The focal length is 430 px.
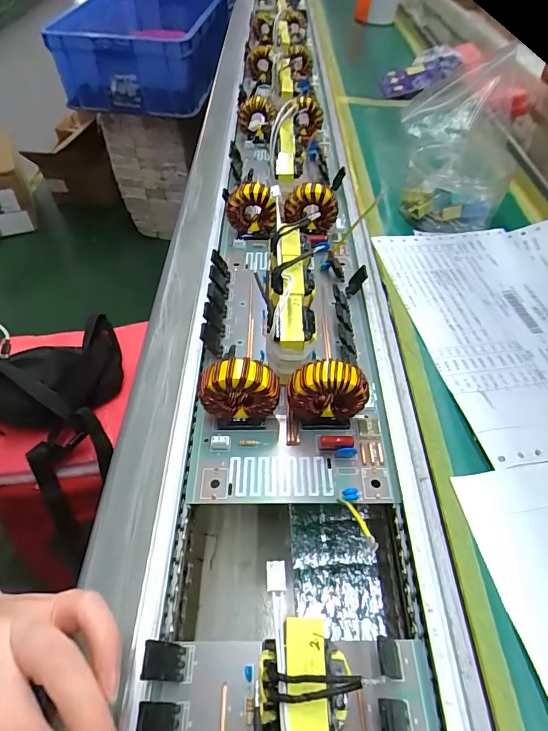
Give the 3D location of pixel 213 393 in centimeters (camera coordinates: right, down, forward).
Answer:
(-3.9, 1.8, 27.8)

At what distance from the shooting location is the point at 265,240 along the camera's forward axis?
433mm

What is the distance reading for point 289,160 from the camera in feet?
1.468

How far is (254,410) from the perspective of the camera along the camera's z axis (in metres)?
0.295

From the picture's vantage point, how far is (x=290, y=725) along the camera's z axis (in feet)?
0.528

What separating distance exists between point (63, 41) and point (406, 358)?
1390 millimetres

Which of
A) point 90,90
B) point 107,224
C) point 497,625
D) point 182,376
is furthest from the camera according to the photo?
point 107,224

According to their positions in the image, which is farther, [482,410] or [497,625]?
[482,410]

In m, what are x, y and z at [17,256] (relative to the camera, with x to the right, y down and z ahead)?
(-1.172, -0.498, 1.972)

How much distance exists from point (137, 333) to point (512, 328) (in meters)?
0.578

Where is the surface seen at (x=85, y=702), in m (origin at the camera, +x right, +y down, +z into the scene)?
(-0.068, 0.122, 0.157)

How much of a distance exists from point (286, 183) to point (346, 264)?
10.3cm

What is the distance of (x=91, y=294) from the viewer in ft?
6.632

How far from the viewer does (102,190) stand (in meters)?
1.707

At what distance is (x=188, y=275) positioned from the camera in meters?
0.390

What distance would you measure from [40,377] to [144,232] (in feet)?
4.346

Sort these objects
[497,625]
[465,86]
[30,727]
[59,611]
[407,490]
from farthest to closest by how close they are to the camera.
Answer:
[465,86] → [407,490] → [497,625] → [59,611] → [30,727]

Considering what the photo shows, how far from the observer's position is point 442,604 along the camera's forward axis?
22.3 cm

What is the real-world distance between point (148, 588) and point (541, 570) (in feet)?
0.692

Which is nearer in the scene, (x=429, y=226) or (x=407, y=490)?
(x=407, y=490)

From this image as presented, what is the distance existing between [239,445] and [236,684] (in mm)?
130

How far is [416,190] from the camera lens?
0.446 m
